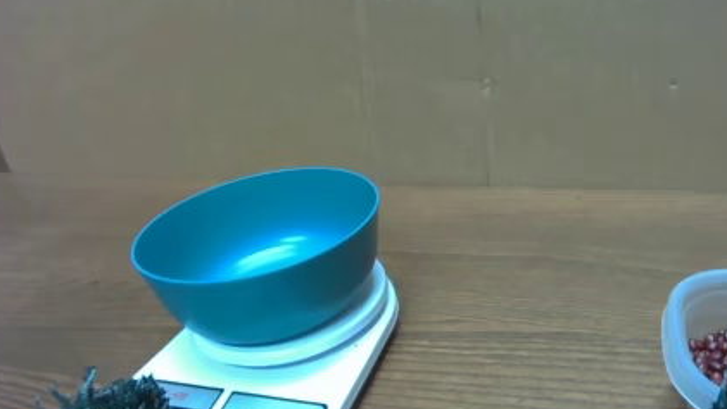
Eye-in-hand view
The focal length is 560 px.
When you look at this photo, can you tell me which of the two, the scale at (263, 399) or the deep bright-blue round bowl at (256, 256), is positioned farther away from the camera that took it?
deep bright-blue round bowl
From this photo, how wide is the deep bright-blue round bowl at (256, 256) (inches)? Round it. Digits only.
5
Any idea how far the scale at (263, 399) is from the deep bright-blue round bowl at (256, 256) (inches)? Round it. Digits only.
6
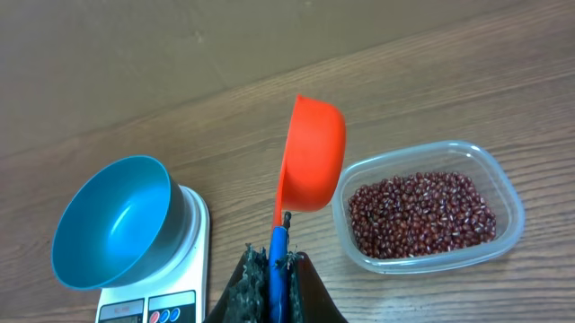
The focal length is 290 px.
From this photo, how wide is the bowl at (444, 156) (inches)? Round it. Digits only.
6
